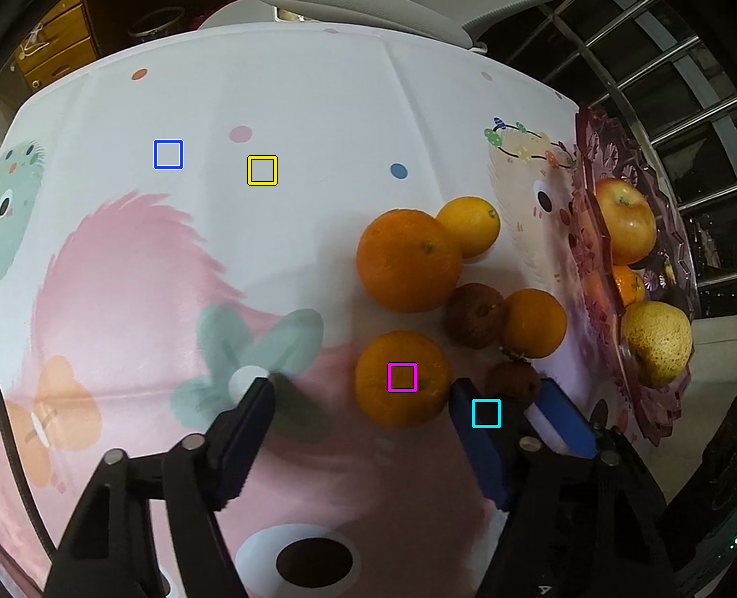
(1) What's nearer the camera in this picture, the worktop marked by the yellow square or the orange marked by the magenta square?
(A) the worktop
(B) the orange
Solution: B
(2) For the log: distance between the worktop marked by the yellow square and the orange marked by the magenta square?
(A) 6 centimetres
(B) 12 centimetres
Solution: B
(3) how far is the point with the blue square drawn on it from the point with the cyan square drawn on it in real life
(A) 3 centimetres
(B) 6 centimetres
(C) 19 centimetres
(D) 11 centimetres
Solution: C
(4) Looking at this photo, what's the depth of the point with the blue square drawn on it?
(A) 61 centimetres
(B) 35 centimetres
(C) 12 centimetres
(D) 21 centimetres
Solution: C
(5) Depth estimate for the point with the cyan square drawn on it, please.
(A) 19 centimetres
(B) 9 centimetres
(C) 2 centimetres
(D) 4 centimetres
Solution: B
